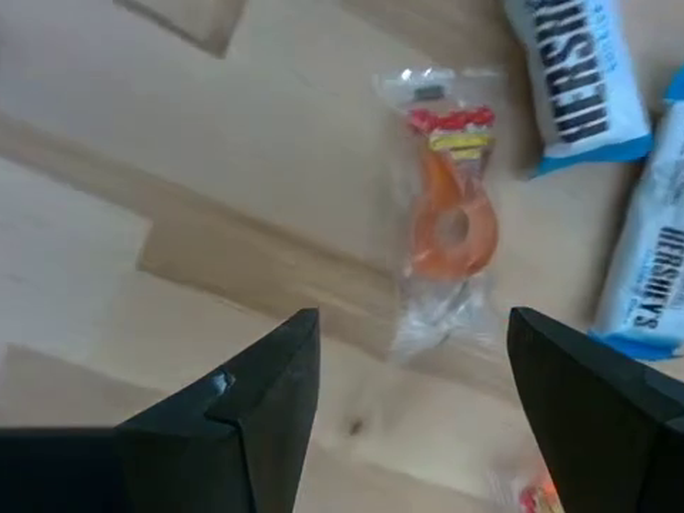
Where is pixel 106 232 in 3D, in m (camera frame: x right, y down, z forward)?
(-0.059, -0.006, 0.123)

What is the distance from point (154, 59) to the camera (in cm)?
11.5

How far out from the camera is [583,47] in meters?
0.107

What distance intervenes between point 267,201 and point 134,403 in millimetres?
67

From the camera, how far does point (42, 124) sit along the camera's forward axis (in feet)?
0.382

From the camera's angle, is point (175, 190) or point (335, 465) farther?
point (335, 465)

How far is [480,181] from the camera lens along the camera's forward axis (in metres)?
0.126

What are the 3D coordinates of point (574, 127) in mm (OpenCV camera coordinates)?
(58, -32, 111)

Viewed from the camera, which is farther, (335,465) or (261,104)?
(335,465)

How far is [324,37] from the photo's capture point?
0.381 feet

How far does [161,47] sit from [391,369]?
0.103m

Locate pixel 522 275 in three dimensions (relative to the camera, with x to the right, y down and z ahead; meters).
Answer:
(0.053, 0.006, 0.133)

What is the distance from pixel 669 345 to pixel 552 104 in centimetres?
8.2

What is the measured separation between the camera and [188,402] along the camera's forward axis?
0.065 meters

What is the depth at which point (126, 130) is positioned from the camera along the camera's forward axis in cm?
11.8

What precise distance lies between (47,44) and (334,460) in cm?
13.2

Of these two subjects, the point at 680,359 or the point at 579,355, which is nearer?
the point at 579,355

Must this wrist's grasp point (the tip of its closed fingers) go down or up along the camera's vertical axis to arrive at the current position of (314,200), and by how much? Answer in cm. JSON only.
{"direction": "up", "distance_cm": 3.2}

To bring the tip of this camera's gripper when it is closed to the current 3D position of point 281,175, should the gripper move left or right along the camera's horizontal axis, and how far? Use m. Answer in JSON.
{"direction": "left", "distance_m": 0.036}

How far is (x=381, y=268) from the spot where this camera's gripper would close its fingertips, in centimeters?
2.8

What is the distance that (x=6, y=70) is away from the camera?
0.114 meters

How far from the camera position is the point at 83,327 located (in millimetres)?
128

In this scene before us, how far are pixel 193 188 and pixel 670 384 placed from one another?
0.110 m

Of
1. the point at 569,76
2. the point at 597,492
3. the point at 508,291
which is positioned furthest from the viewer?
the point at 508,291

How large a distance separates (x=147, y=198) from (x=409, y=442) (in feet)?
0.334

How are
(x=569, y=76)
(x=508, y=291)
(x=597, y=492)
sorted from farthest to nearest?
(x=508, y=291)
(x=569, y=76)
(x=597, y=492)

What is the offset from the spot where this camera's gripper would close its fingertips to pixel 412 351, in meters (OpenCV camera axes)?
(0.000, 0.010, 0.028)
